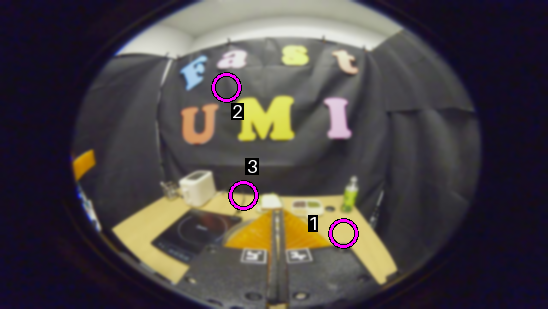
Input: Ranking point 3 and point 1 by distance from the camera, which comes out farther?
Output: I think point 3.
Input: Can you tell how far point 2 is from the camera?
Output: Estimated at 0.817 m.
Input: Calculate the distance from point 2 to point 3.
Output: Roughly 0.845 m in a straight line.
